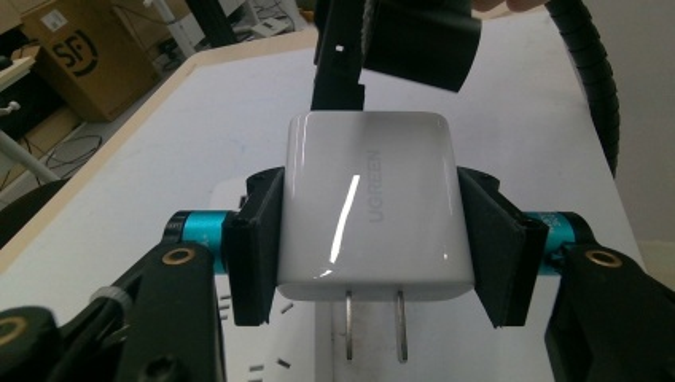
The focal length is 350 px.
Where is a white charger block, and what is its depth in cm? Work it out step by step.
Pixel: (376, 242)
Edge pixels: (284, 206), (460, 206)
Size in pixels = 460 − 284 = 176 px
Physical size ≈ 5.0 cm
Distance = focal length × physical size / size in pixels = 350 × 5.0 / 176 = 9.9 cm
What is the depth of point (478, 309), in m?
0.185
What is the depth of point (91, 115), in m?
2.693
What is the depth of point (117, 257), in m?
0.304
